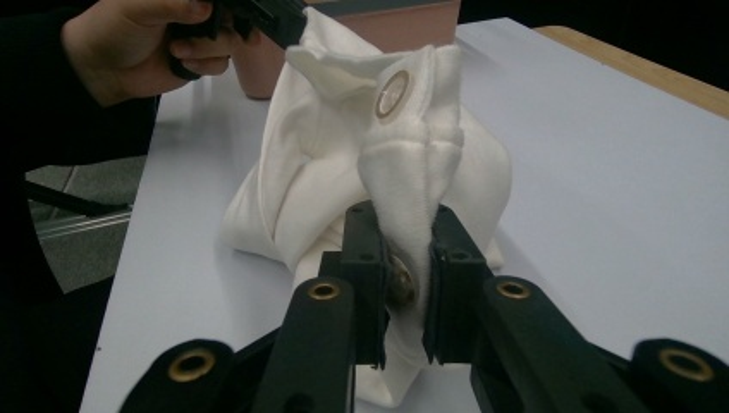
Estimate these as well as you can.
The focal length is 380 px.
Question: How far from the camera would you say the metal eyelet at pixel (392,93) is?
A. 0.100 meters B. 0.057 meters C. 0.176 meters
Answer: A. 0.100 meters

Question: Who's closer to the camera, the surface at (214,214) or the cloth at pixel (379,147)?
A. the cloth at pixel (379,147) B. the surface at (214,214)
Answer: A. the cloth at pixel (379,147)

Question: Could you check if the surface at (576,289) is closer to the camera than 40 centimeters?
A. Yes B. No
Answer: A. Yes

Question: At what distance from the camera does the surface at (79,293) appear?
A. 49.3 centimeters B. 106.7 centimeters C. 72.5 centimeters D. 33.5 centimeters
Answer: D. 33.5 centimeters

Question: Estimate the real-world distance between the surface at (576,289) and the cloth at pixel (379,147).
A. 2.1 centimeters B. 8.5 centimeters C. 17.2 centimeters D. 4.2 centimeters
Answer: C. 17.2 centimeters

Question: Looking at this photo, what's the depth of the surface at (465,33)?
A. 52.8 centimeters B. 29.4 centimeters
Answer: A. 52.8 centimeters

